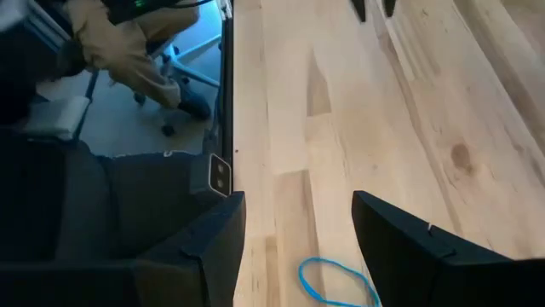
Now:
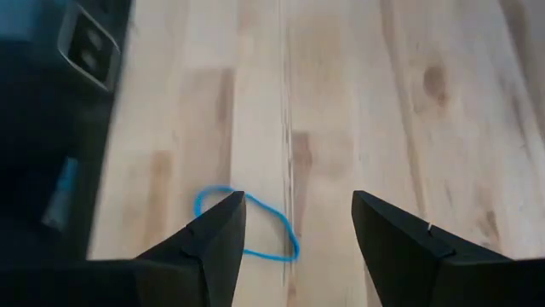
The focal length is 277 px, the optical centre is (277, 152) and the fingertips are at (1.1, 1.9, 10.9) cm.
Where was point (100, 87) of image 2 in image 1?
[224, 197]
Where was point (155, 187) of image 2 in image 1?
[268, 261]
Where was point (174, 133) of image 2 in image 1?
[275, 221]
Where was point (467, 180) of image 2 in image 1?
[506, 234]
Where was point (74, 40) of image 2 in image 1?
[211, 174]
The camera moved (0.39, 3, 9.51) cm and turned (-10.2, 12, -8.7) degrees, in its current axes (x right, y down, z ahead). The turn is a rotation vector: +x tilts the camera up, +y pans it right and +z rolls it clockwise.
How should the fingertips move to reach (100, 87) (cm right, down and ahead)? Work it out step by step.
In image 1: (224, 197)
Lens distortion: small
With the camera's turn undone = (224, 197) rotated by (10.2, -12, 8.7) degrees = (159, 135)
Parallax in x = 159 - 100 = 59 px
Pixels from centre = 159 - 277 = -118 px
Depth = (focal length * move right - pixels from centre * move ahead) / parallax = (277 * 0.39 - (-118) * 9.51) / 59 = (108.03 - (-1122.18)) / 59 = 1230.21 / 59 = 20.9 cm
Right of the camera ~ -13.6 cm
Down from the camera ~ -5.0 cm
Offset = (right, down, depth) - fingertips = (-13.6, -5.0, 20.9) - (1.1, 1.9, 10.9) = (-14.7, -6.9, 10.0) cm
Between the fingers? no
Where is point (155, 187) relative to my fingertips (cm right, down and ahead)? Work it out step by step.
In image 1: (268, 261)
Lens distortion: small
With the camera's turn undone = (268, 261) rotated by (10.2, -12, 8.7) degrees = (198, 203)
Parallax in x = 198 - 155 = 43 px
Pixels from centre = 198 - 277 = -79 px
Depth = (focal length * move right - pixels from centre * move ahead) / parallax = (277 * 0.39 - (-79) * 9.51) / 43 = (108.03 - (-751.29)) / 43 = 859.32 / 43 = 20.0 cm
Right of the camera = (x - centre x) * depth / focal length = (155 - 277) * 20.0 / 277 = -8.8 cm
Down from the camera = (y - centre y) * depth / focal length = (187 - 152) * 20.0 / 277 = 2.5 cm
Offset = (right, down, depth) - fingertips = (-8.8, 2.5, 20.0) - (1.1, 1.9, 10.9) = (-9.9, 0.6, 9.1) cm
Between the fingers? no
